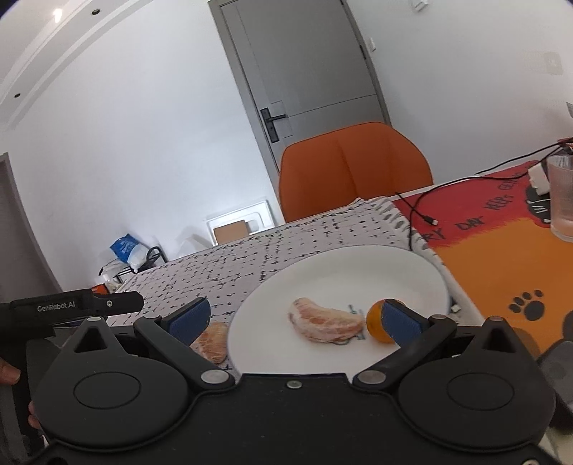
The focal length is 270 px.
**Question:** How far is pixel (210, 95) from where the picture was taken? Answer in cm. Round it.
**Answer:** About 154 centimeters

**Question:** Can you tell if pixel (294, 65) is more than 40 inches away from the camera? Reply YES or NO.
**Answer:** YES

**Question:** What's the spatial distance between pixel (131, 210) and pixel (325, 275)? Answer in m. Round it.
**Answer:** About 2.04 meters

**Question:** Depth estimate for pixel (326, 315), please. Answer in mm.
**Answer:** About 244 millimeters

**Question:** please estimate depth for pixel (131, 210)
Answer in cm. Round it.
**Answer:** About 184 centimeters

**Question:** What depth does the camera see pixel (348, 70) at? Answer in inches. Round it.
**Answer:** About 58 inches

